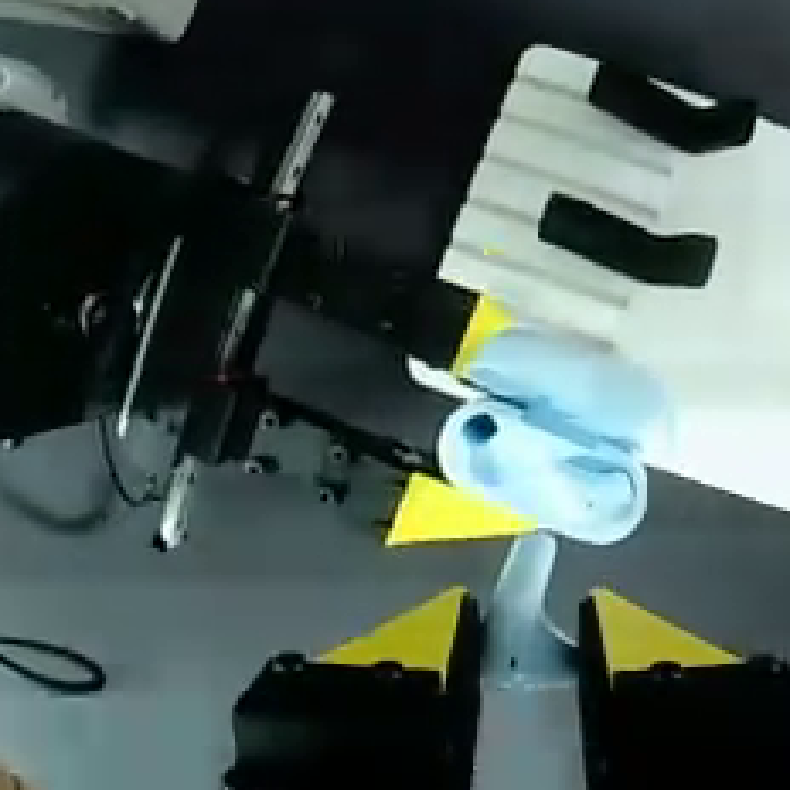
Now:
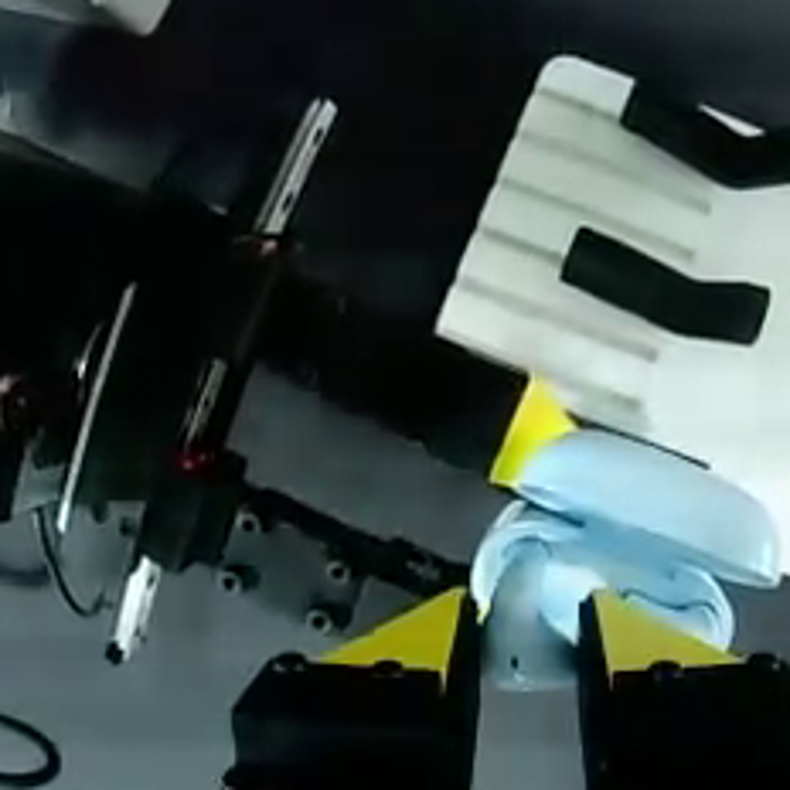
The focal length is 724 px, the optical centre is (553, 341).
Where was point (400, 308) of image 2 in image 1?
[401, 263]
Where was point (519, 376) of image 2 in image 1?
[470, 293]
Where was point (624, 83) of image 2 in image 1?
[591, 65]
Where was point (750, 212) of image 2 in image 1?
[707, 174]
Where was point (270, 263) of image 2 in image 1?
[284, 218]
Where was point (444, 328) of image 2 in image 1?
[441, 283]
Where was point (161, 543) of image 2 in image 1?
[201, 439]
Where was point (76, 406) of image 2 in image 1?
[134, 335]
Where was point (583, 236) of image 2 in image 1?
[556, 200]
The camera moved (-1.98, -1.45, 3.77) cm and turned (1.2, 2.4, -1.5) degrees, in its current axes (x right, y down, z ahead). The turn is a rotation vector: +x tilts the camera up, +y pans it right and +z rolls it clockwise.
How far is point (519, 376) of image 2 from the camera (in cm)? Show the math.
Match in image 1: (470, 293)
Lens distortion: small
Corrected for the turn = (470, 293) rotated by (-1.2, -2.4, 1.5) degrees = (440, 305)
Disparity in x = 440 - 519 = -79 px
Pixels from centre = 440 - 553 = -113 px
Depth = (focal length × move right - pixels from centre × move ahead) / disparity = (724 × (-1.98) - (-113) × 3.77) / (-79) = (-1433.52 - (-426.01)) / (-79) = -1007.51 / (-79) = 12.8 cm
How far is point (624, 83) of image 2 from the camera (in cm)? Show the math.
Match in image 1: (591, 65)
Lens distortion: too large to triangulate
Estimated depth ≈ 26.9 cm
